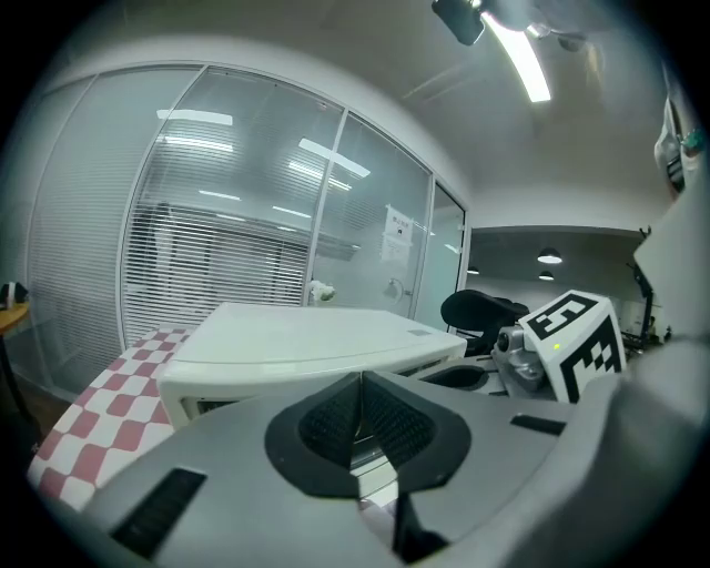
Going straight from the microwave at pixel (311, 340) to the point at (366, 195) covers 45.5in.
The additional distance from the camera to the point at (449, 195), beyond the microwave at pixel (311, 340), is 60.2in.
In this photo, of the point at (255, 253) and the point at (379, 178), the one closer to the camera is the point at (255, 253).
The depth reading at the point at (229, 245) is 28.2in.
